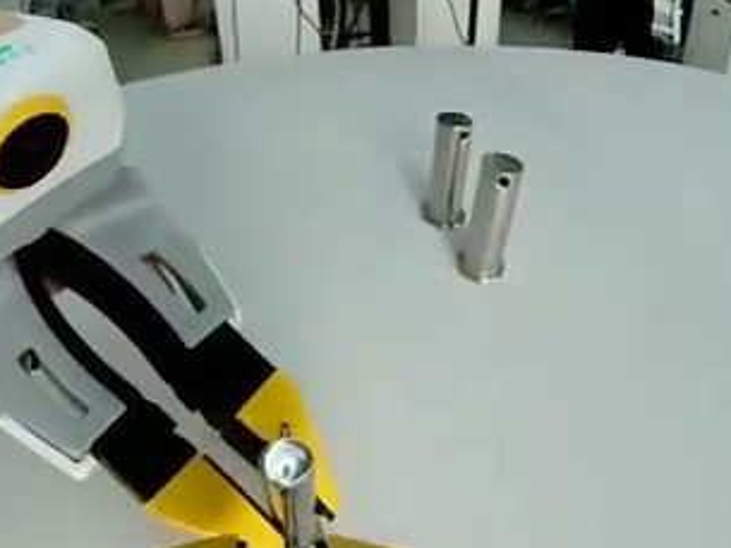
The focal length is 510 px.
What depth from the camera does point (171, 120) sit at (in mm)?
399

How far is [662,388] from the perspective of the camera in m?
0.213

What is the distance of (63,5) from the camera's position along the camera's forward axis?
3.452 m

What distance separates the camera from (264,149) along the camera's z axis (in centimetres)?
35.7

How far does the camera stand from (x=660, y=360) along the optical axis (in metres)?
0.226

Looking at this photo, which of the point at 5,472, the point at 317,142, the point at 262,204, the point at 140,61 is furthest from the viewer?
the point at 140,61

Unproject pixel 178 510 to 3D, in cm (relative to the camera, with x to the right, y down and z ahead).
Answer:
(-4.8, 6.4, 11.9)

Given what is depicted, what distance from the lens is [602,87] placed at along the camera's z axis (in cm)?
50.9

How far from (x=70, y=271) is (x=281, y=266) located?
0.443 ft

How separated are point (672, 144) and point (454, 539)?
43.2cm

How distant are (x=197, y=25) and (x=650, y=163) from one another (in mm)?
3653

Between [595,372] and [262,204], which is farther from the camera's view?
[262,204]

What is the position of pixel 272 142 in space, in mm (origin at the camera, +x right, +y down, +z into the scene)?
(-66, -98, 364)

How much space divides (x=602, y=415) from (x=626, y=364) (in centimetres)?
3.6

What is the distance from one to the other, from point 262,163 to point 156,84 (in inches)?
8.89

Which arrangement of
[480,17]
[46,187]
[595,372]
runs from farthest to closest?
[480,17] → [595,372] → [46,187]

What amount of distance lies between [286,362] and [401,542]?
0.092 metres

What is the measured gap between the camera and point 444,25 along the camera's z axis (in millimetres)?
1934

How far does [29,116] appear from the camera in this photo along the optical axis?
7.7 cm

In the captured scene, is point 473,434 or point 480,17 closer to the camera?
point 473,434

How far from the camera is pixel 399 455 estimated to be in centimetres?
18.5

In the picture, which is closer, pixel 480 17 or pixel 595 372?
pixel 595 372

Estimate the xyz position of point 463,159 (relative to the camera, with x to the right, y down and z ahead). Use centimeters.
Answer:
(5.4, -6.1, 26.3)
